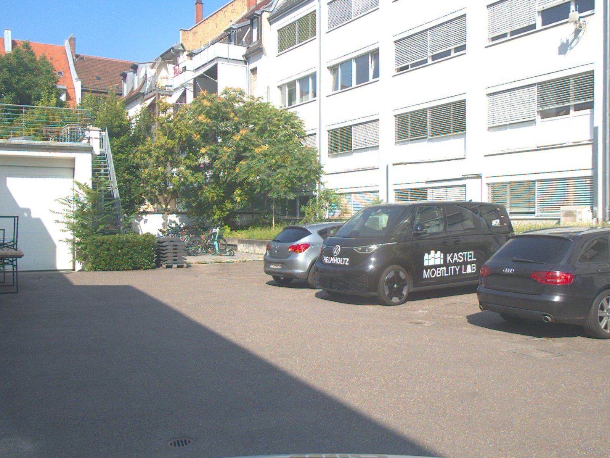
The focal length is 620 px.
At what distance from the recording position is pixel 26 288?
46.1ft

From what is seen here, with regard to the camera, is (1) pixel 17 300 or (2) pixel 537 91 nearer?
(1) pixel 17 300

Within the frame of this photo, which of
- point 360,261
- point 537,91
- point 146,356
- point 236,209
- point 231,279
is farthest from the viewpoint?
point 236,209

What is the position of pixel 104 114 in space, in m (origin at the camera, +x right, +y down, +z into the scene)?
(-10.16, -5.53, 31.20)

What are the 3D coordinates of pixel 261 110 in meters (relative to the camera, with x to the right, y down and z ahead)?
(-2.18, -5.61, 30.67)

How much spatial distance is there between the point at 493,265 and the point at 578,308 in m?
1.33

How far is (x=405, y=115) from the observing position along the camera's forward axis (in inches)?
1055

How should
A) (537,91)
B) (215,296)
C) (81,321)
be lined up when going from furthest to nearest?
(537,91) > (215,296) > (81,321)

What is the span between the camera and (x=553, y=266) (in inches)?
320

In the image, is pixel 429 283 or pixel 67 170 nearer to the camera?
pixel 429 283

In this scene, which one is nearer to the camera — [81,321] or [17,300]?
[81,321]

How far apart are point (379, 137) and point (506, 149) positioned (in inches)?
285

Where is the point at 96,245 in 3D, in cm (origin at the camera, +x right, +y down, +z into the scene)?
(-647, 49, 1907)

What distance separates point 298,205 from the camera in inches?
1342

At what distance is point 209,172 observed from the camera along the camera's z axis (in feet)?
105

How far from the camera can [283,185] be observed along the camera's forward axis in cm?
2740

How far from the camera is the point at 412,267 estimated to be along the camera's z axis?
1181 centimetres

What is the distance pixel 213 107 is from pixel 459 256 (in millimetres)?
18983

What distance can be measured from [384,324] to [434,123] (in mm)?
20320

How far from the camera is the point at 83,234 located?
2023cm

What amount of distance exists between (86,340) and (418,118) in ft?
72.7

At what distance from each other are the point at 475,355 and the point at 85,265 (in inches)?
649

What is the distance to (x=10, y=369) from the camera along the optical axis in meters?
6.48
